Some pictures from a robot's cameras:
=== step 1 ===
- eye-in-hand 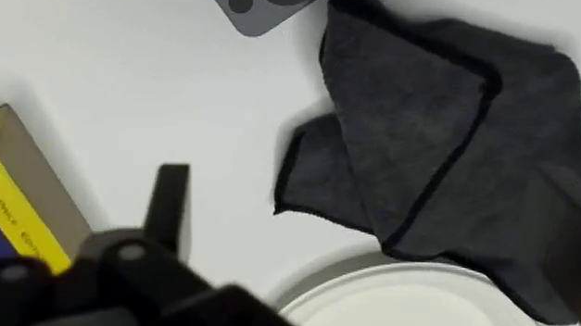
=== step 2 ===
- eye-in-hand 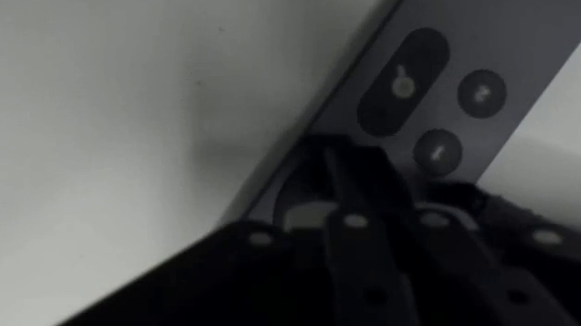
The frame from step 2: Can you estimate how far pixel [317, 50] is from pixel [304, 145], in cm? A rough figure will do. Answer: 3
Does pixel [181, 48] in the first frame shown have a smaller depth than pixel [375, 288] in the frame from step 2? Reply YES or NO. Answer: NO.
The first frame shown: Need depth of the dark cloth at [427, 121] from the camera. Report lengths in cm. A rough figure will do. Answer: 38
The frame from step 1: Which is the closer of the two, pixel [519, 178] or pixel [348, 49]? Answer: pixel [348, 49]
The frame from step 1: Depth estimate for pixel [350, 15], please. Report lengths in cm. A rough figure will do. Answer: 35
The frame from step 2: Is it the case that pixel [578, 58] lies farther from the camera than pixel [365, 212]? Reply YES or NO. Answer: YES.
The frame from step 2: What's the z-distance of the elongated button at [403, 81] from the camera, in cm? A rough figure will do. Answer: 18
